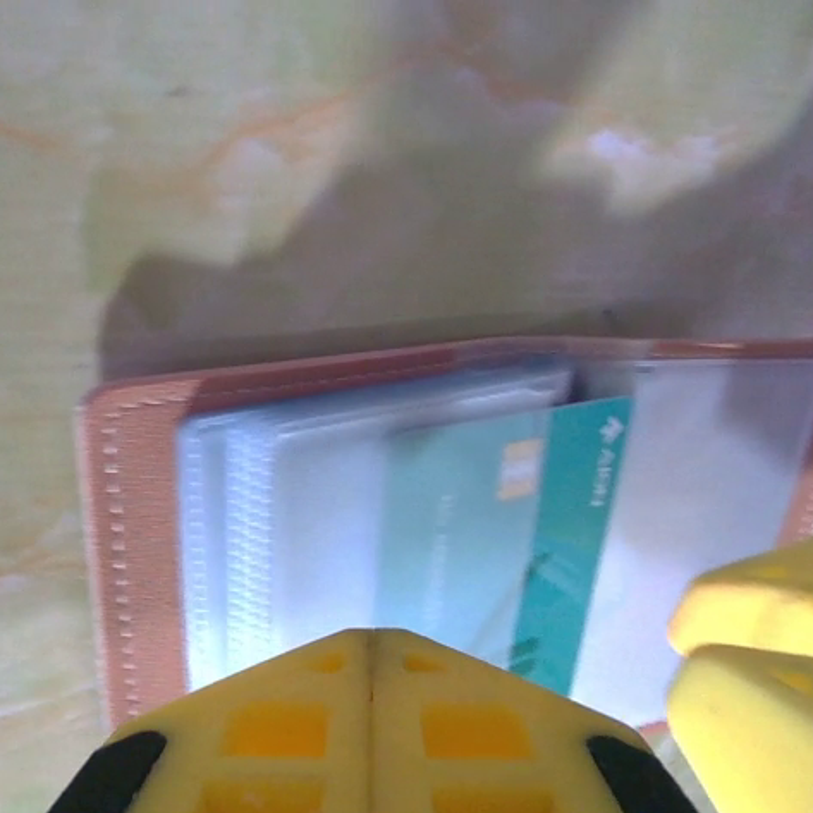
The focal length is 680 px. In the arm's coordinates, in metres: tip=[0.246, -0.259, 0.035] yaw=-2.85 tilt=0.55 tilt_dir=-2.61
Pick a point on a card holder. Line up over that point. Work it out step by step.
Card holder: at (739, 421)
Where the gripper would land: (338, 584)
Gap right in the picture: about 0.090 m
Gap up in the picture: about 0.010 m
Picture right, in the arm's axes = (cos(yaw), sin(yaw)) = (cos(-2.85), sin(-2.85)) = (-0.958, -0.287)
Picture up, in the arm's axes = (-sin(yaw), cos(yaw)) = (0.287, -0.958)
Move = gap right * picture right + gap up * picture up = 0.090 * (-0.958, -0.287) + 0.010 * (0.287, -0.958) = (-0.083, -0.035) m
Goal = tip + move = (0.246, -0.259) + (-0.083, -0.035) = (0.163, -0.294) m
Distance to move = sqrt((-0.083)^2 + (-0.035)^2) = 0.090 m
Lined up before the move (within 0.02 m)? 0.090 >= 0.02, so no
